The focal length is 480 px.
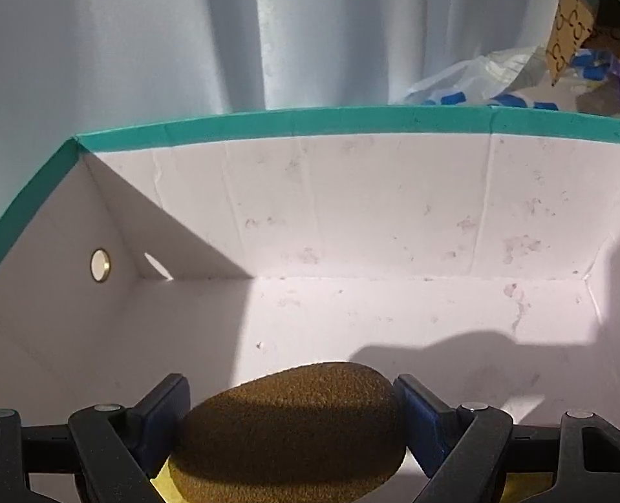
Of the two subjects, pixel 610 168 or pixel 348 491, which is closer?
pixel 348 491

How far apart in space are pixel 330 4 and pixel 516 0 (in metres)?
0.218

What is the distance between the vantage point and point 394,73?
40.5 cm

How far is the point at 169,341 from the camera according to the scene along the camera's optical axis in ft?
0.847

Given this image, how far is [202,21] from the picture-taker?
30.3cm

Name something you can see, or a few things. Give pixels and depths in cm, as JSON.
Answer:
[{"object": "kiwi", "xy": [288, 438], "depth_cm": 11.4}, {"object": "box", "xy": [352, 125], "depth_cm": 20.9}]

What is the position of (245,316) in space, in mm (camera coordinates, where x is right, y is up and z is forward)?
(-36, -36, 266)

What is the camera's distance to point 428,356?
0.236 metres

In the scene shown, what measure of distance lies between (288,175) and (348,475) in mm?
153

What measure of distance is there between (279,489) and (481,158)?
6.69 inches

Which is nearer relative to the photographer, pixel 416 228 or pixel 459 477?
pixel 459 477

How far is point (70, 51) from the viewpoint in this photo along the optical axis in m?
0.273

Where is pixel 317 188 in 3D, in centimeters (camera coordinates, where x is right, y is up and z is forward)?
(0.4, 3.1, 23.5)

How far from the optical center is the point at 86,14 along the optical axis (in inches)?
10.40

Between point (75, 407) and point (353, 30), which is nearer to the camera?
point (75, 407)

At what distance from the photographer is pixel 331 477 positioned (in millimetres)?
110

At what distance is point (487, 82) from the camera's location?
42.5 cm

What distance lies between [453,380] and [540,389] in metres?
0.045
